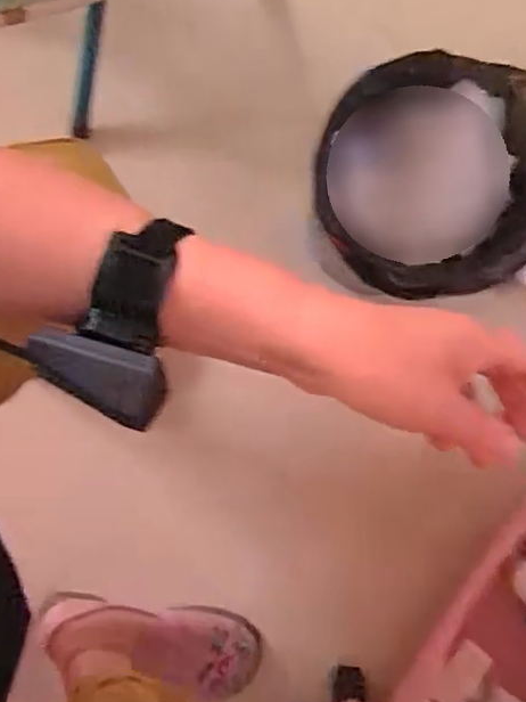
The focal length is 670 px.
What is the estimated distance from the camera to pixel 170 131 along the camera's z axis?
0.828m

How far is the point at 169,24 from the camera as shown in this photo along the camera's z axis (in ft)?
2.344

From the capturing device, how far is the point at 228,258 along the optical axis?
1.043ft

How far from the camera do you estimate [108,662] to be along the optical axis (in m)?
0.671

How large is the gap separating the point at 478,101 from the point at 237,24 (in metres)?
0.302

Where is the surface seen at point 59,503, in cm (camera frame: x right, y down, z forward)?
(-24.3, 17.5, 81.8)

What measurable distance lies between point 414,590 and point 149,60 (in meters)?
0.689

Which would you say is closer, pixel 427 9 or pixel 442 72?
pixel 442 72

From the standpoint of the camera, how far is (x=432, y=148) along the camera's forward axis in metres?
0.635

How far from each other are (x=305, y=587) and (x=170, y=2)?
2.249 feet

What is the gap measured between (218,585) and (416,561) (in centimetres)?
23.0

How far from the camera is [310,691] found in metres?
0.790

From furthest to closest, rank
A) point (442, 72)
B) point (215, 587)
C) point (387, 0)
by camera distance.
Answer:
point (387, 0) → point (215, 587) → point (442, 72)

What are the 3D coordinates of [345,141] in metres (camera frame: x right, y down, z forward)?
(0.081, -0.208, 0.646)

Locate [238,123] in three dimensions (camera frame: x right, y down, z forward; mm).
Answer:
(-31, -283, 800)

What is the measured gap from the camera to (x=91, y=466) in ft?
2.724

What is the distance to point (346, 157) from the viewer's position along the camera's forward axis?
2.126ft

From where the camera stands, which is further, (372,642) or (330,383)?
(372,642)

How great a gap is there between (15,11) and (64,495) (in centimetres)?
59.6

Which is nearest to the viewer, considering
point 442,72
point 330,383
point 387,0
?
point 330,383

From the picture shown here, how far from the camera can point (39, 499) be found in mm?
810

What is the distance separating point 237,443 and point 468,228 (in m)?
0.387

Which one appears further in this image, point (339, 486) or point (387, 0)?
point (387, 0)
